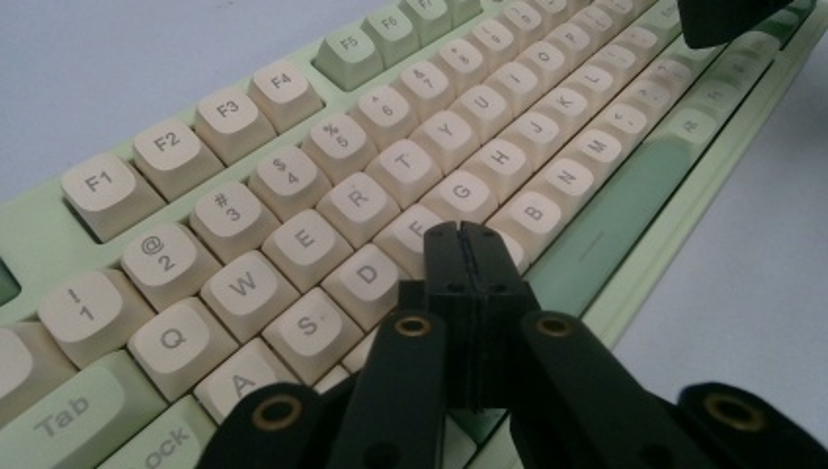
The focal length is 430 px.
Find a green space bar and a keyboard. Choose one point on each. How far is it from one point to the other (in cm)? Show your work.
Green space bar: at (571, 272), depth ≈ 11.5 cm
Keyboard: at (534, 118), depth ≈ 14.3 cm
Difference in the image plane ≈ 5.0 cm
Depth difference = 14.3 - 11.5 = 2.8 cm
Distance = √(difference in the image plane² + depth difference²) = √(5.0² + 2.8²) = 5.7 cm
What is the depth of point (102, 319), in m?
0.09
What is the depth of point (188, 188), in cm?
11.9
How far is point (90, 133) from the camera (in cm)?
16.4
